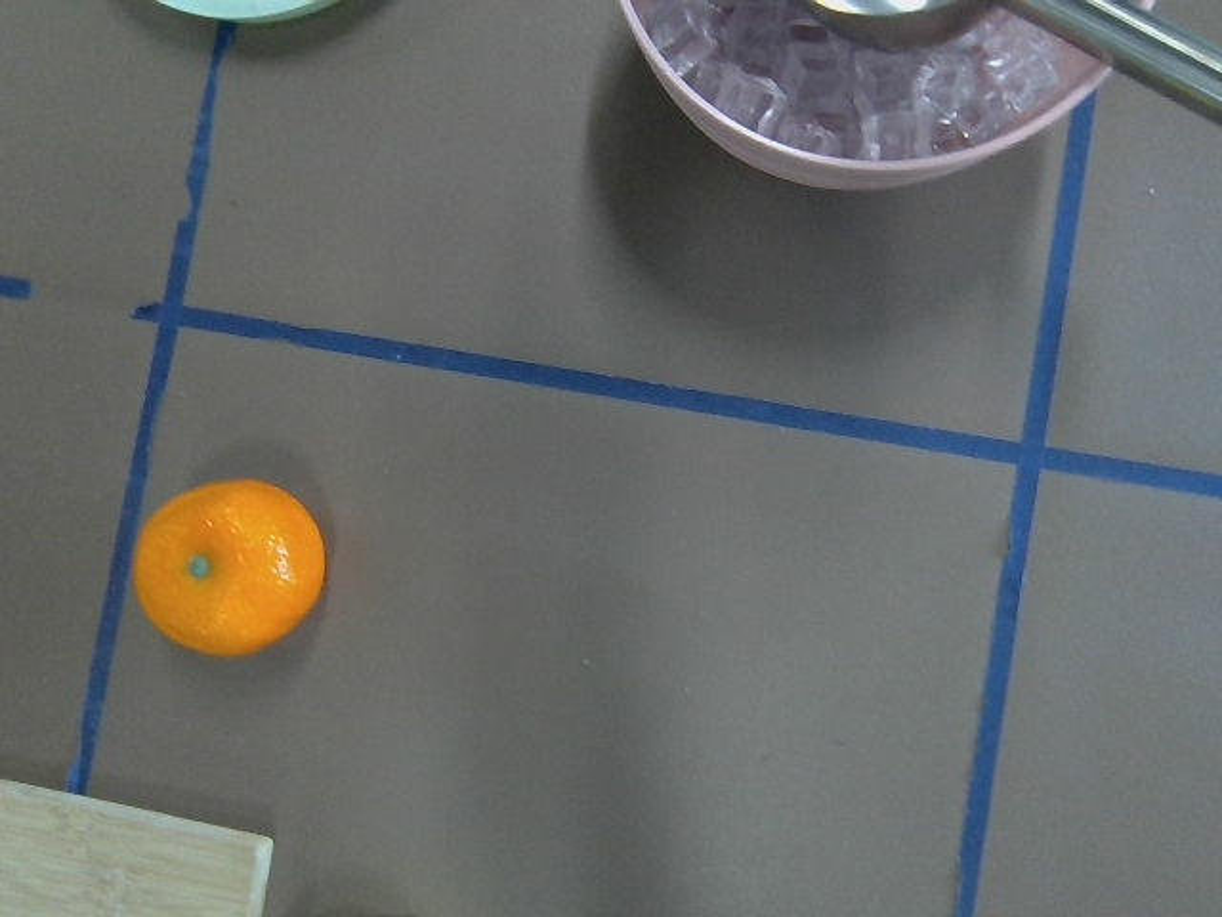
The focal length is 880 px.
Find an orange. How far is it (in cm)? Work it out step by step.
Location: (231, 558)
Opposite edges: (229, 482), (229, 654)
Size in pixels = 654 − 482 = 172 px
Actual size ≈ 7.1 cm
Depth = focal length × actual size ÷ size in pixels = 880 × 7.1 ÷ 172 = 36.3 cm
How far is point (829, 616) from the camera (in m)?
0.393
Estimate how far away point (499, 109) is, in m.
0.413
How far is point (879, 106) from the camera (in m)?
0.349
